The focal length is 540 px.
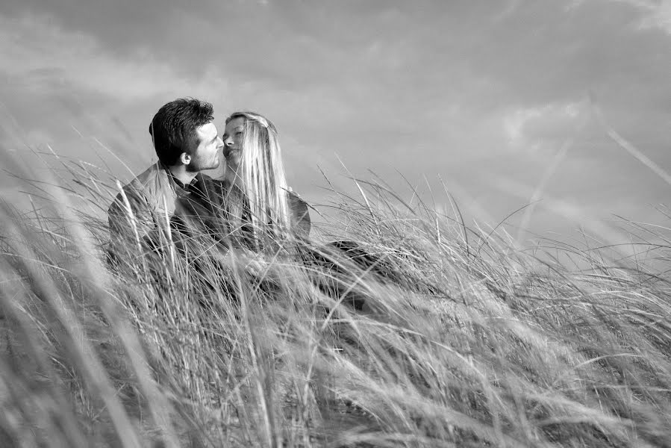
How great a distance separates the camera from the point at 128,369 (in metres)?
1.26

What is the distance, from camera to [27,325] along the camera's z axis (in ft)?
4.42

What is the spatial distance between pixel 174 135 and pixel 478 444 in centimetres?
198

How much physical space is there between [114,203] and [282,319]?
1.90 feet

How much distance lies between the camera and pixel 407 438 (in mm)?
926

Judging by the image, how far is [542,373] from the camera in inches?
47.1

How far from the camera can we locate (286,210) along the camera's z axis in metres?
2.35

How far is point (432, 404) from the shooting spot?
997mm

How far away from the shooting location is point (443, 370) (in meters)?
1.07

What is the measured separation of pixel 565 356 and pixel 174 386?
93cm

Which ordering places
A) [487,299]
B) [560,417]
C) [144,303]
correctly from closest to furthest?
[560,417]
[144,303]
[487,299]

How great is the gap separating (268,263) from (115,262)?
1.35 feet

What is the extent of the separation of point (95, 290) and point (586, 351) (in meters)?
1.18

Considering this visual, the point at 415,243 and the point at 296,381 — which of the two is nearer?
the point at 296,381

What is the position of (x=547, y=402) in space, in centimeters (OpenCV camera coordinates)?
(41, 35, 104)

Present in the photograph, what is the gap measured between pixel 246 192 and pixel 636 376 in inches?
58.4

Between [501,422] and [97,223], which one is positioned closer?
[501,422]

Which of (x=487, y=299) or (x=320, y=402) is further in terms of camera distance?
(x=487, y=299)

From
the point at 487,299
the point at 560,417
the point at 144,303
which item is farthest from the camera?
the point at 487,299

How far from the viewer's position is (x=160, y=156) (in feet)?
8.26

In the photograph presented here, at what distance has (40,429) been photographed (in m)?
1.09

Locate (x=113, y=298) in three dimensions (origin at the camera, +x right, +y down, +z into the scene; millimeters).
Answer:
(-544, 182, 1312)

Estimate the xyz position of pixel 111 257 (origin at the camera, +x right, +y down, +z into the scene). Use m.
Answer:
(-0.63, 0.10, 1.51)
